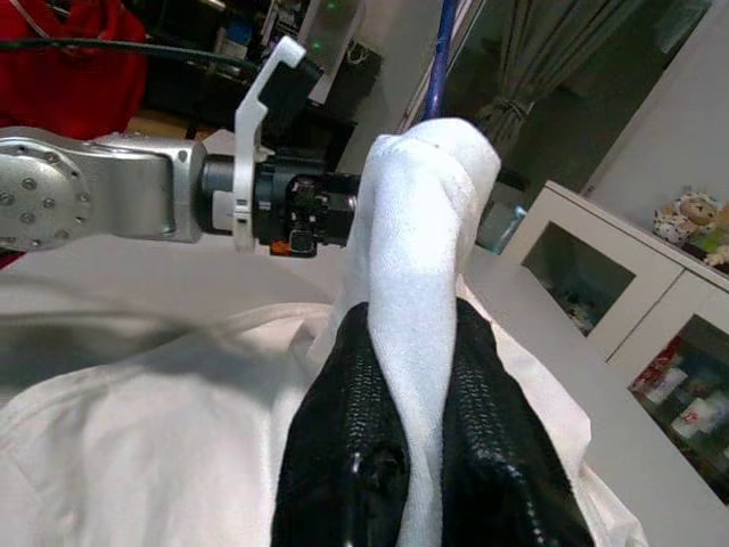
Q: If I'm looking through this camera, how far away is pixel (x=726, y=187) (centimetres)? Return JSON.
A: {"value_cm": 110.9}
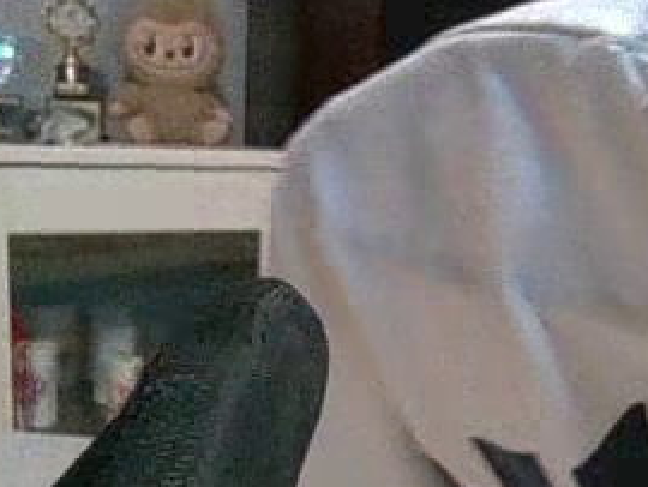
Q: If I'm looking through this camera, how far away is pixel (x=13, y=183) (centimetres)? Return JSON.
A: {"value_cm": 91.7}
